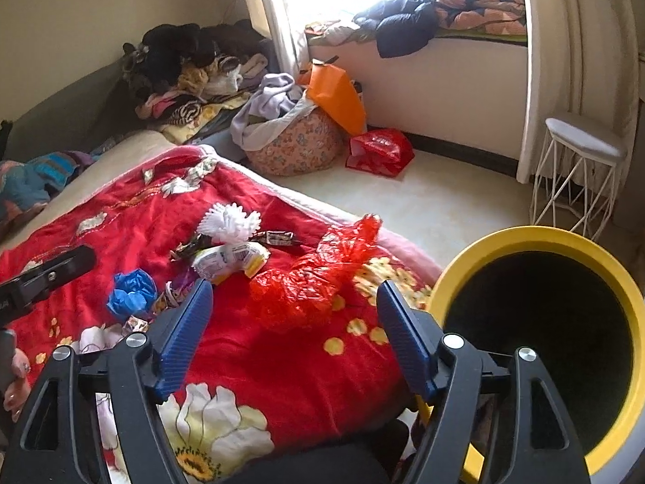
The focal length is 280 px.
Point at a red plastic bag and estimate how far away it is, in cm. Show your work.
Location: (310, 279)
Edge pixels: (256, 320), (376, 243)
Size in pixels = √((376 - 256)² + (320 - 243)²) = 143 px
Real size ≈ 12.6 cm
Distance from the camera = focal length · real size / size in pixels = 280 · 12.6 / 143 = 24.7 cm
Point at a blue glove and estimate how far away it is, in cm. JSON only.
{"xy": [132, 290], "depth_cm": 29.2}
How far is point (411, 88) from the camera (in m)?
1.267
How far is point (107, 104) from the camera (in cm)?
164.0
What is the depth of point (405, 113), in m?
1.388
